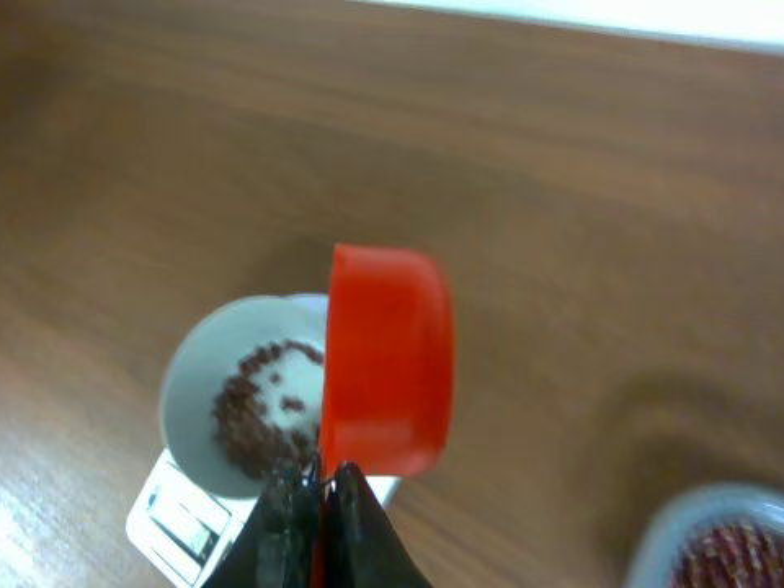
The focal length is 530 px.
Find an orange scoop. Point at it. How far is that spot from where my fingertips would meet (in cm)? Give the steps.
Where the fingertips would meet: at (325, 488), depth ≈ 9.5 cm
Orange scoop: at (391, 340), depth ≈ 10.8 cm
Ahead = object depth − fingertip depth = 10.8 − 9.5 = 1.3 cm
Right of the fingertips ≈ 1.3 cm
Down from the fingertips ≈ -2.5 cm
Total distance = √(ahead² + right² + down²) = √(1.3² + 1.3² + (-2.5)²) = 3.1 cm
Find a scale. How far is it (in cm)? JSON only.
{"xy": [185, 523], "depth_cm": 36.1}
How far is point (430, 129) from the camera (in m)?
0.439
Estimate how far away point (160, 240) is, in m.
0.493
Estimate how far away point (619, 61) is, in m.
0.405
